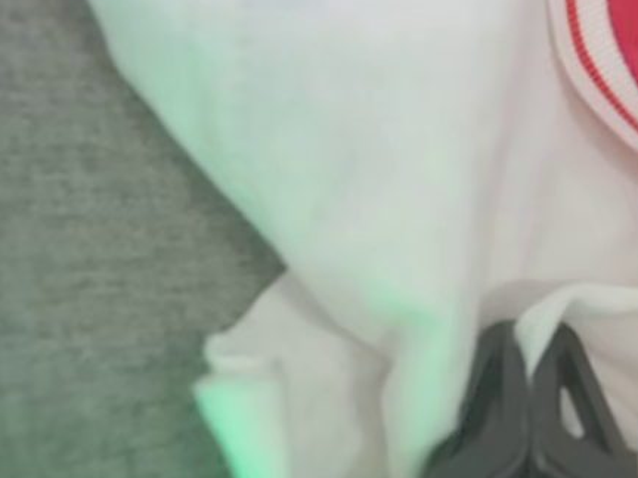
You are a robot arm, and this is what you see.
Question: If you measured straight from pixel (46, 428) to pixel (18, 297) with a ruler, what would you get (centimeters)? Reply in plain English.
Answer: 1.5 centimetres

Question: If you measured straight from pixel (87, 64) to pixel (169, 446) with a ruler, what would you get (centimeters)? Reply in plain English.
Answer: 4.8 centimetres

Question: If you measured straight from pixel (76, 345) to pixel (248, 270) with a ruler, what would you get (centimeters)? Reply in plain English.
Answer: 2.1 centimetres

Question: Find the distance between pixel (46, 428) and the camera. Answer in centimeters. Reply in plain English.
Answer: Estimated at 8.9 centimetres.

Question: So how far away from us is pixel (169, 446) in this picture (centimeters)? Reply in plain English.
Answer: It's about 9.1 centimetres away.

